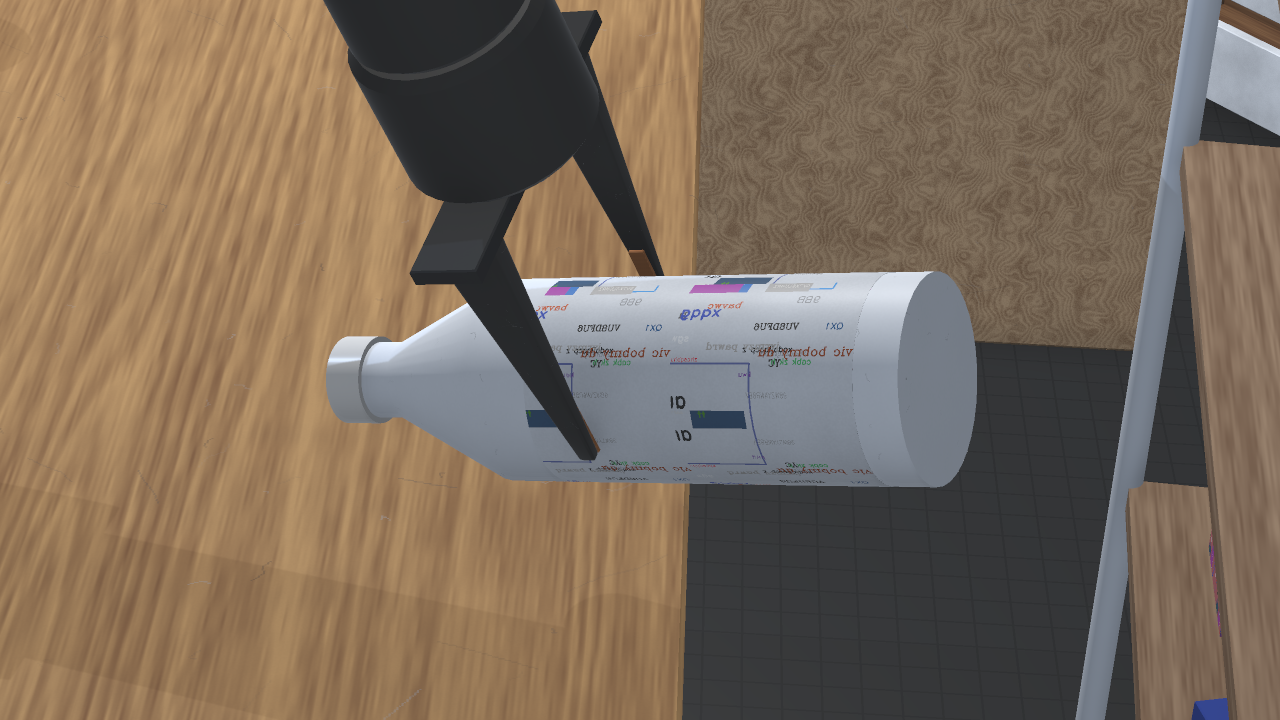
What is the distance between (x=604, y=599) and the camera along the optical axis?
3.625ft

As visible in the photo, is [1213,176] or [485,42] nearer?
[485,42]

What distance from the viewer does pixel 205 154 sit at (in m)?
1.369

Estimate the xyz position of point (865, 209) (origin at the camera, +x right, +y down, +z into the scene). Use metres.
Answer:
(0.192, -0.128, 2.633)

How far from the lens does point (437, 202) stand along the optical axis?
134.2 centimetres

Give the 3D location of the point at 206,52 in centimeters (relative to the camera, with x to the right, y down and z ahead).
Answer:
(-20.3, -14.4, 145.3)

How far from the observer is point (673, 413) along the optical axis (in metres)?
0.979

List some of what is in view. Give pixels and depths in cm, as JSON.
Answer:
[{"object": "bottle", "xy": [697, 381], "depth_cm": 97.4}]

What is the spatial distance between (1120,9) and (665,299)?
160.3cm

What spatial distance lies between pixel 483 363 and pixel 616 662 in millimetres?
129

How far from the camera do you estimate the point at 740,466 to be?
983 mm

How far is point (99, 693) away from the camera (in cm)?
104.6

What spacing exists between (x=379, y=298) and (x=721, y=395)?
332 millimetres

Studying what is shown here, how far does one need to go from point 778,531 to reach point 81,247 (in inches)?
47.86

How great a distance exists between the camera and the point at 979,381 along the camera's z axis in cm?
265.0

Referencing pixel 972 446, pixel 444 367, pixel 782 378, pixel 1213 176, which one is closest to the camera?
pixel 782 378

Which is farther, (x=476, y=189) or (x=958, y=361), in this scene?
(x=958, y=361)

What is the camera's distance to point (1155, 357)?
198.2 centimetres
